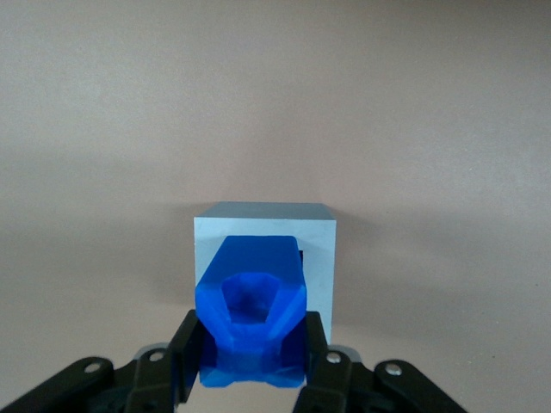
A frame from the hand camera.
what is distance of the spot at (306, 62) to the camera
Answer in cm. 26.8 centimeters
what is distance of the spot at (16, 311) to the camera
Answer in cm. 30.4 centimeters
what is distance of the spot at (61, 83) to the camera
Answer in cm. 27.3 centimeters
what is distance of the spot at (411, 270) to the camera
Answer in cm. 29.4 centimeters
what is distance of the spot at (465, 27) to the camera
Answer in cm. 26.3 centimeters
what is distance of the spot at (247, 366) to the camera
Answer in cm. 12.6 centimeters
